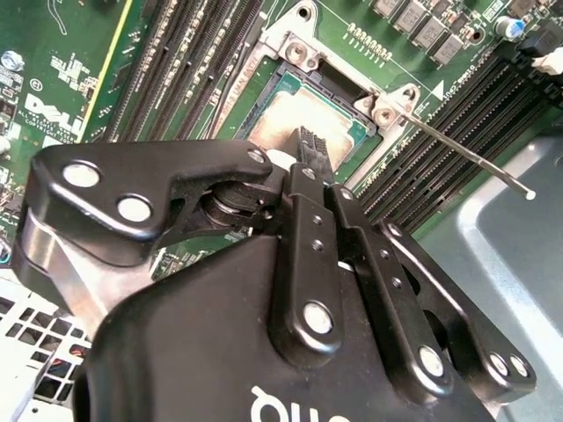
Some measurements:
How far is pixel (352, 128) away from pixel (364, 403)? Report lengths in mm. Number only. 120
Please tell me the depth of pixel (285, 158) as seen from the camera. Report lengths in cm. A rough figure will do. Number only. 14
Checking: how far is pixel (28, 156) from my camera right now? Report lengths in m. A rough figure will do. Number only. 0.17
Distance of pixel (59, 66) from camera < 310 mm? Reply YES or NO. YES
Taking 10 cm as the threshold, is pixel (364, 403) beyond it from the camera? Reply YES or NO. NO
